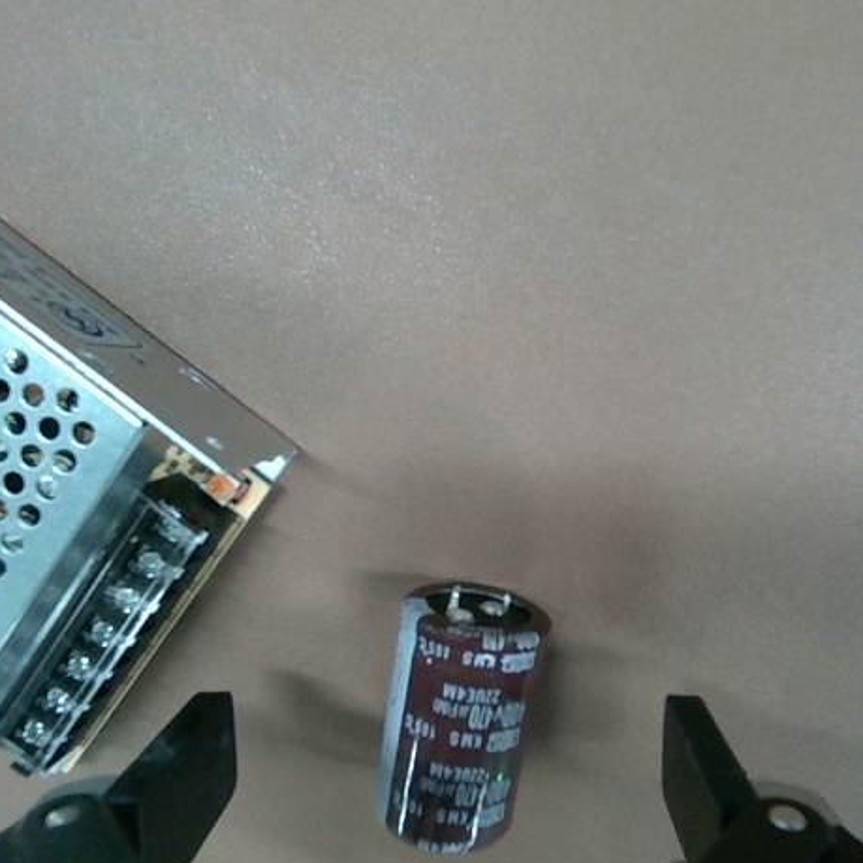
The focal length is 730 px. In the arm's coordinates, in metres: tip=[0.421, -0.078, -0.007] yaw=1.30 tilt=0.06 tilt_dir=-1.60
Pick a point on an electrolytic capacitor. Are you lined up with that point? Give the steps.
Electrolytic capacitor: pixel (457, 721)
Spot straight below the gripper: (449, 734)
Offset right in the picture ≈ 0.005 m
Offset up in the picture ≈ 0.015 m
Picture right, in the arm's axes = (cos(yaw), sin(yaw)) = (cos(1.30), sin(1.30)) = (0.267, 0.964)
Picture up, in the arm's axes = (-sin(yaw), cos(yaw)) = (-0.964, 0.267)
Move = offset right * picture right + offset up * picture up = 0.005 * (0.267, 0.964) + 0.015 * (-0.964, 0.267) = (-0.013, 0.009) m
New position = tip + move = (0.421, -0.078) + (-0.013, 0.009) = (0.408, -0.069) m
Distance to move = sqrt((-0.013)^2 + 0.009^2) = 0.016 m
Lined up (within 0.02 m)? 0.016 < 0.02, so yes
